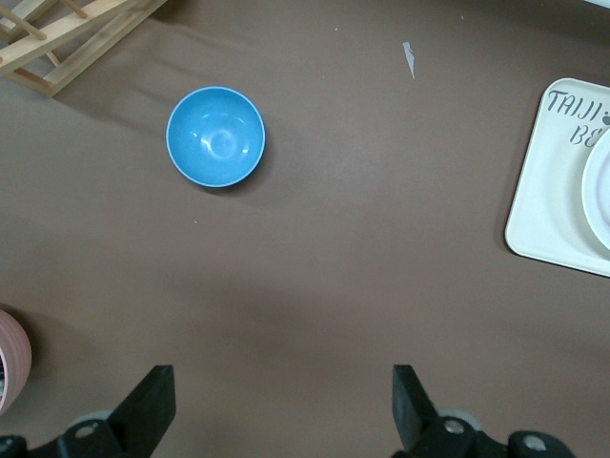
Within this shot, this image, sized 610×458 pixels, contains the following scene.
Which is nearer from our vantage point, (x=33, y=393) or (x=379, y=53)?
(x=379, y=53)

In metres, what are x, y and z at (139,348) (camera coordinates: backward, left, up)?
(-0.572, 0.263, -0.180)

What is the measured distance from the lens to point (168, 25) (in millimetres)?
543

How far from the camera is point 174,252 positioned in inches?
22.14

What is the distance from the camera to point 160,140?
1.814 feet

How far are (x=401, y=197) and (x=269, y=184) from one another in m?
0.199

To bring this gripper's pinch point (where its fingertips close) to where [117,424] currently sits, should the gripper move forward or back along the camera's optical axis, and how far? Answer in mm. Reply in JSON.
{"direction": "back", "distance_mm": 51}

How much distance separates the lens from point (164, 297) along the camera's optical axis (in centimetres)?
56.7

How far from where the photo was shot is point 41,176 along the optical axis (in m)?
0.558

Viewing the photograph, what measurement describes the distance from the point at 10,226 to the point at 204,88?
0.373 metres

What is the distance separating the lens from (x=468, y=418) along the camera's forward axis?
1.863 feet

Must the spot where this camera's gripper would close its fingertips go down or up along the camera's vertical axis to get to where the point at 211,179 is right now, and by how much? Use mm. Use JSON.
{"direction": "up", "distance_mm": 138}

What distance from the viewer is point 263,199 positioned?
0.556 m

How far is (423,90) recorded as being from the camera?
54.3 cm

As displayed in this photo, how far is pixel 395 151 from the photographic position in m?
0.549

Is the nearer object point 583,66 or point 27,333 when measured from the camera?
point 583,66

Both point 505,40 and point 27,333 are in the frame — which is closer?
point 505,40

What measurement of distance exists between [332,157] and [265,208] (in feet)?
0.410

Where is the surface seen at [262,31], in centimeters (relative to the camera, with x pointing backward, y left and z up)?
(-54.2, 6.7, 29.7)

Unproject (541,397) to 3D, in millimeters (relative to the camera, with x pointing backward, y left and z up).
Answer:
(-563, -360, -252)

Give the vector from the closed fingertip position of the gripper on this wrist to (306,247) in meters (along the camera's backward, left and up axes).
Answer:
(-0.395, -0.008, 0.041)

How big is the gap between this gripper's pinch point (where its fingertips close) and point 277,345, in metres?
0.420

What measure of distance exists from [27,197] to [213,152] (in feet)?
0.987

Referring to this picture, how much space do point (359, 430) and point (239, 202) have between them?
15.73 inches

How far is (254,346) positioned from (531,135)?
52.4 centimetres
